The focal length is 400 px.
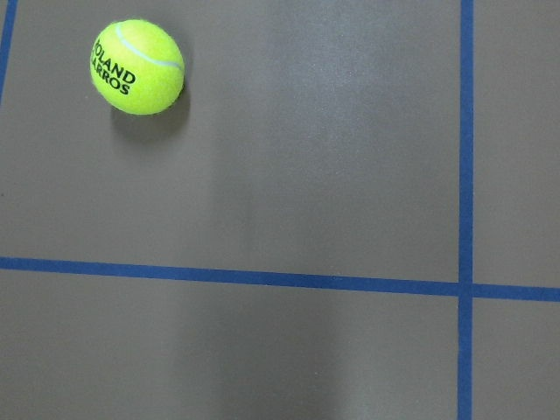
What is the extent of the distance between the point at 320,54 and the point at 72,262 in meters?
0.270

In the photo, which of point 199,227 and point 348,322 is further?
point 199,227

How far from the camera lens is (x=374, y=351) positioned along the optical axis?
30.4 centimetres

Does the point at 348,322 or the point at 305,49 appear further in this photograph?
the point at 305,49

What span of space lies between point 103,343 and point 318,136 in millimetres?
241

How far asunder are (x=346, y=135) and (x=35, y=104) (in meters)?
0.275

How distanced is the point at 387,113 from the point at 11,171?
0.324 m

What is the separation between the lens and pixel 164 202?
334 mm

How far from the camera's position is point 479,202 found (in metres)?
0.309

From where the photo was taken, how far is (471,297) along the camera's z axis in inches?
11.88

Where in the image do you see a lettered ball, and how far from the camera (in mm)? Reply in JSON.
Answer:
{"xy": [136, 67], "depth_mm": 284}

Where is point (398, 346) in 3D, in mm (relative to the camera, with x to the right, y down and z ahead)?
(89, 103, 303)

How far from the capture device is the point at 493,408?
291mm

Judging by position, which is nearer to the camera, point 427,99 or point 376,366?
point 376,366

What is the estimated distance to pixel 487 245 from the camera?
1.000ft

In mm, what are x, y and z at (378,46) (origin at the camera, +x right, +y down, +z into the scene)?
(81, -133, 332)

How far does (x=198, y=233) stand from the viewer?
329 millimetres

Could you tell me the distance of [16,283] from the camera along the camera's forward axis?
1.111 feet
